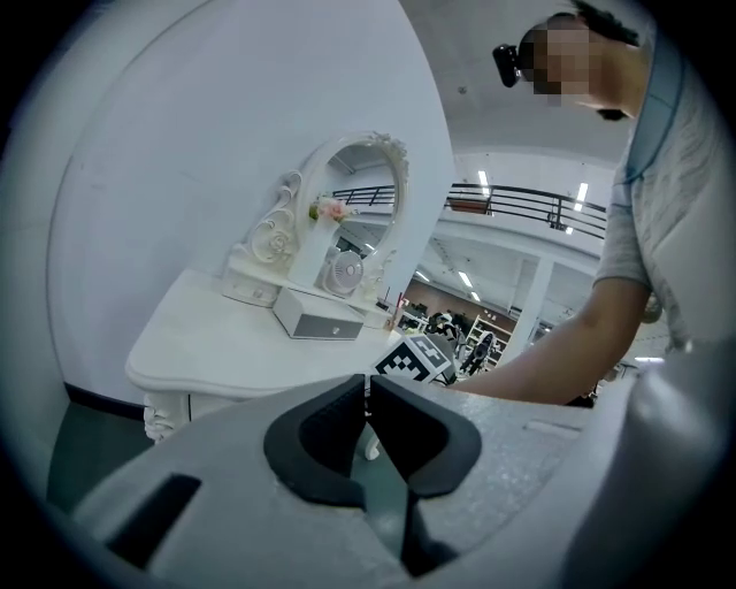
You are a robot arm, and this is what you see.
nearer the camera? pixel (505, 243) or pixel (376, 252)
pixel (376, 252)
From where the camera is, is pixel (338, 278) the more distant one compared to pixel (524, 222)?
No.
Compare pixel (311, 200) with pixel (452, 307): which one is closer to the camera?
pixel (311, 200)
